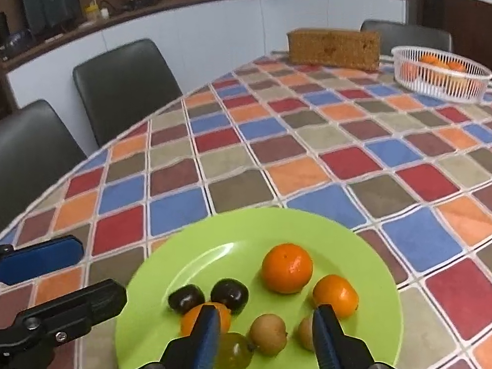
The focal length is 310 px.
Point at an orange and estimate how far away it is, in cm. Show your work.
Position in the image: (287, 268)
Endpoints: (279, 293), (294, 244)
Size in pixels = √((294 - 279)² + (293 - 244)²) = 51 px
Physical size ≈ 3.9 cm
Depth = focal length × physical size / size in pixels = 310 × 3.9 / 51 = 23.7 cm
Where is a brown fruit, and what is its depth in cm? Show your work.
Position in the image: (268, 328)
Endpoints: (255, 345), (283, 320)
Size in pixels = √((283 - 255)² + (345 - 320)²) = 38 px
Physical size ≈ 2.6 cm
Depth = focal length × physical size / size in pixels = 310 × 2.6 / 38 = 21.2 cm
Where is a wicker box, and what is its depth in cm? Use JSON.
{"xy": [337, 47], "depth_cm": 70.4}
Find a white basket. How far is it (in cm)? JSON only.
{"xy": [442, 83], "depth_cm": 55.9}
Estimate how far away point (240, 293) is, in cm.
22.6
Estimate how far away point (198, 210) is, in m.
0.34
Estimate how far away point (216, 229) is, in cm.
28.9
